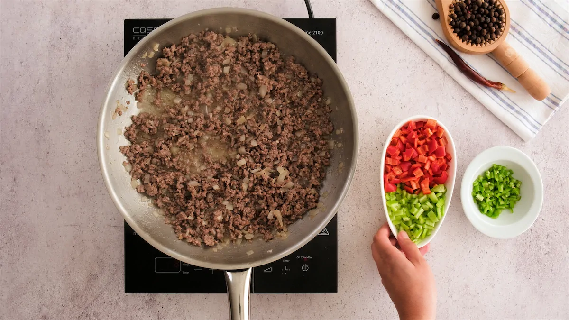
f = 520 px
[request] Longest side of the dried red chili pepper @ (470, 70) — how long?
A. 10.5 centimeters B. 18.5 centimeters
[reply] A
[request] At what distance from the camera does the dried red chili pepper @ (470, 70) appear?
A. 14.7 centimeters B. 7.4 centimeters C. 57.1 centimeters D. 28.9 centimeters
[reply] C
